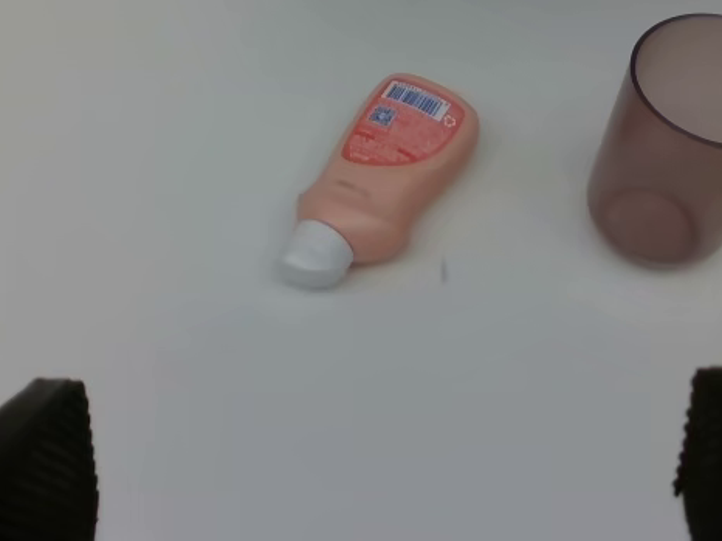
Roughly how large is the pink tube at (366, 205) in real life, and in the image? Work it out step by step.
Physical size ≈ 11.5 cm
Edge pixels: (309, 289), (445, 89)
Apparent size = √((445 − 309)² + (289 − 89)²) = 242 px
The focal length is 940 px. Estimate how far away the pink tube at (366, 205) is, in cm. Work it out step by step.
Distance = focal length × physical size ÷ apparent size = 940 × 11.5 ÷ 242 = 44.7 cm
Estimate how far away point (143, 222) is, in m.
0.432
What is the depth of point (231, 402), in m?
0.382
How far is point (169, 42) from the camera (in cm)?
50.0
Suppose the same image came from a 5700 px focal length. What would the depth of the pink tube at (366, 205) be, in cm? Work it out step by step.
Distance = focal length × physical size ÷ apparent size = 5700 × 11.5 ÷ 242 = 270.9 cm
